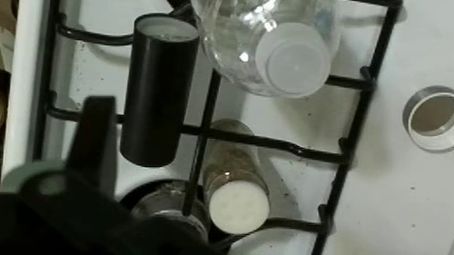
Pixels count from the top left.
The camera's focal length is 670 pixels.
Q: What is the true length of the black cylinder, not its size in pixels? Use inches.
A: About 3.9 inches, I think.
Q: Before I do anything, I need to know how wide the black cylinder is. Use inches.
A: I'd say 1.5 inches.
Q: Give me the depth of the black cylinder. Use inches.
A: Close to 15.5 inches.
